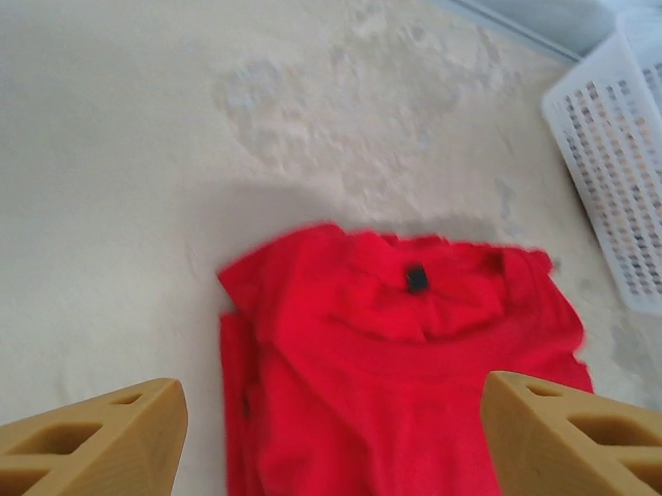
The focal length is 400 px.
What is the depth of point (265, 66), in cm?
26.0
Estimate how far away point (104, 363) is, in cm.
17.3
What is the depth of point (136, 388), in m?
0.086
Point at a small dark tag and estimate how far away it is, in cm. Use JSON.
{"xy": [415, 277], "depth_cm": 25.2}
